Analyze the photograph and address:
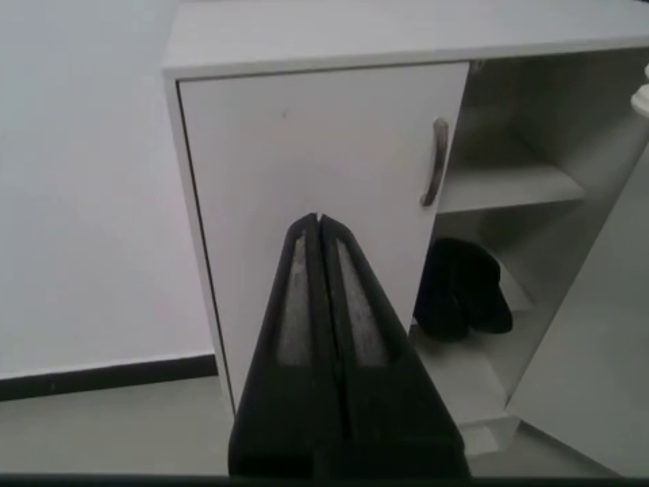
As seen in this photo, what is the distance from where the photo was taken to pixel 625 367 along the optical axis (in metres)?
0.572

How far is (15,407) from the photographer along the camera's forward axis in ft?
2.565

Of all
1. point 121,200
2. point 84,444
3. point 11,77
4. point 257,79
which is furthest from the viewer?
point 84,444

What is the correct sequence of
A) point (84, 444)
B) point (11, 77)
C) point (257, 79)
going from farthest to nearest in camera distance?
point (84, 444) > point (11, 77) > point (257, 79)

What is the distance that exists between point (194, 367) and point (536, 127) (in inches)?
27.32

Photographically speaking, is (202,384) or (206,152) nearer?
(206,152)

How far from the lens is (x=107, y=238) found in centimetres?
63.3

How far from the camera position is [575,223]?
56.2 centimetres

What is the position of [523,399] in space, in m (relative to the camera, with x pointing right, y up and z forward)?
(0.293, -0.232, 0.685)

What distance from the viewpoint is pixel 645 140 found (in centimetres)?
45.8

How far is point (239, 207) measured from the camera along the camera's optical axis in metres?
0.359

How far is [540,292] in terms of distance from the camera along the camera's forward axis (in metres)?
0.639

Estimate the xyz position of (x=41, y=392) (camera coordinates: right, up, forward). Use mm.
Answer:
(-537, -284, 788)

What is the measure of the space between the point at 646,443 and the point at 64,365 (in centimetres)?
90.9

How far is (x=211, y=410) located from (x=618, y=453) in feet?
2.087

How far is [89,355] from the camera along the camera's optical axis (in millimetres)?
769

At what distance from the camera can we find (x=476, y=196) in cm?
51.6

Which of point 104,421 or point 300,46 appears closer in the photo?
point 300,46

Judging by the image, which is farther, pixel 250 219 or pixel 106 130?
pixel 106 130

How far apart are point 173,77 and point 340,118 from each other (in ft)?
0.402

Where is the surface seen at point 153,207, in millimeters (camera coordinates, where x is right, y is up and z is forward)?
(-247, 52, 620)

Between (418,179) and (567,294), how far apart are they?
0.976ft

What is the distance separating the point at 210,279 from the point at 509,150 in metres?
0.447
